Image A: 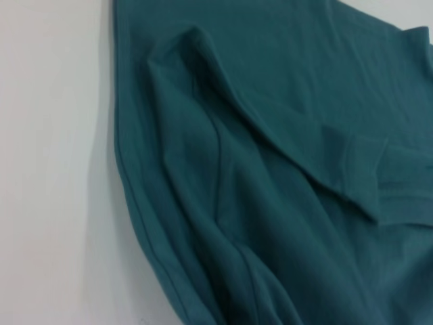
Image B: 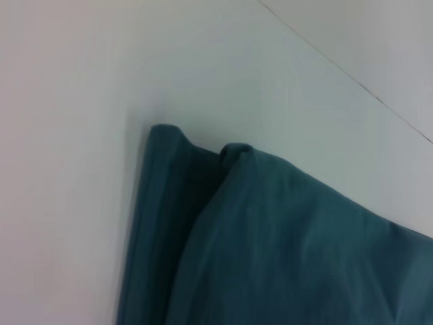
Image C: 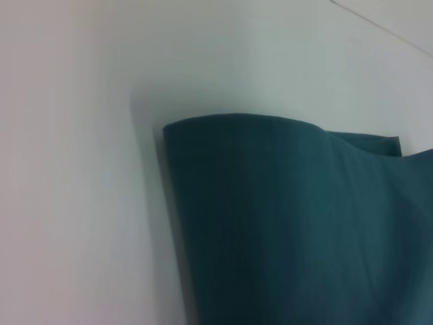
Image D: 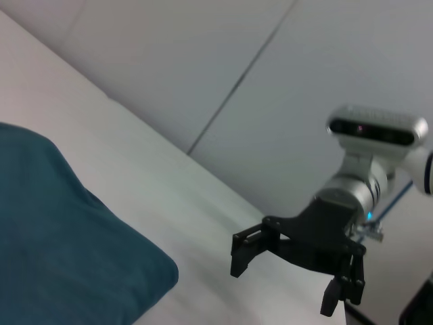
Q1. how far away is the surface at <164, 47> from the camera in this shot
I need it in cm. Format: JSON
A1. {"estimate_cm": 88.2}

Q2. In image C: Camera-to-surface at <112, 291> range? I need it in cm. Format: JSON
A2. {"estimate_cm": 17.6}

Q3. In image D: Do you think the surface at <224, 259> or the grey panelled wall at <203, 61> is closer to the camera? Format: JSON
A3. {"estimate": "surface at <224, 259>"}

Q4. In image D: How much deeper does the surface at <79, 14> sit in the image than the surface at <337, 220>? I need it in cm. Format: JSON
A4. {"estimate_cm": 52.5}

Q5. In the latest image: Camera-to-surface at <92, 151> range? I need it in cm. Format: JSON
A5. {"estimate_cm": 56.4}

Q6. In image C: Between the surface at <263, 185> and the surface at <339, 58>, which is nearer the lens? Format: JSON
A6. {"estimate": "surface at <263, 185>"}

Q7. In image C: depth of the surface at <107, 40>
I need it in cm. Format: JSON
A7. {"estimate_cm": 21.4}

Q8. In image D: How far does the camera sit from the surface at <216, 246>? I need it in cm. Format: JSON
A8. {"estimate_cm": 54.0}

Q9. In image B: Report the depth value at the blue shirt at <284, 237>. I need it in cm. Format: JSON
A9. {"estimate_cm": 26.4}

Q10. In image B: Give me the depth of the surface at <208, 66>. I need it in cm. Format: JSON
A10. {"estimate_cm": 28.6}

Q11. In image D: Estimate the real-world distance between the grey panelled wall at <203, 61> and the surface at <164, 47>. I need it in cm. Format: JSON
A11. {"estimate_cm": 9.1}

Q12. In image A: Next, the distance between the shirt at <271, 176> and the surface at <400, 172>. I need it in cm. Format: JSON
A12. {"estimate_cm": 15.8}

